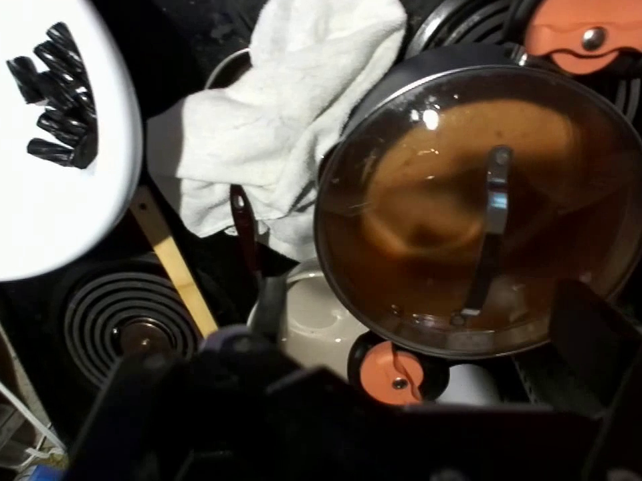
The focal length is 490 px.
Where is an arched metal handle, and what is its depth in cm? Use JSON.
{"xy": [497, 194], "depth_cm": 28.9}
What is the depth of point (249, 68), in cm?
41.0
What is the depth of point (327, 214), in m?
0.360
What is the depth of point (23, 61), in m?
0.429
